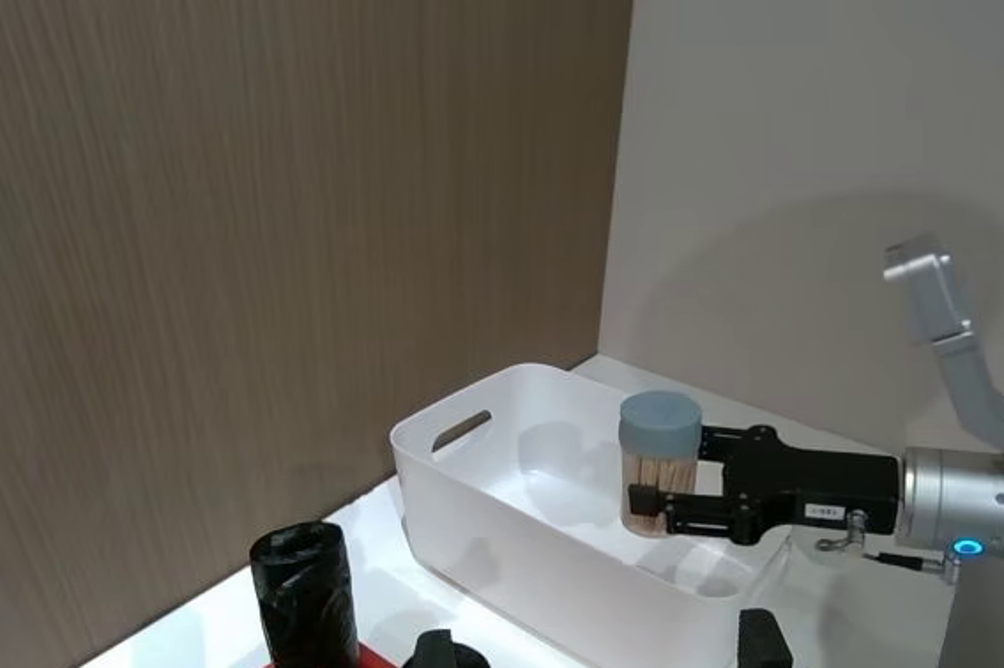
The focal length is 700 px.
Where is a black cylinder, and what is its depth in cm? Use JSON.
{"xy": [301, 564], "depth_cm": 34.1}
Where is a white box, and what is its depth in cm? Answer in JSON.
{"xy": [527, 472], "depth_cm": 69.8}
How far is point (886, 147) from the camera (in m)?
0.674
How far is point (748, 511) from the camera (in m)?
0.381
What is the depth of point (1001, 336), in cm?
67.5
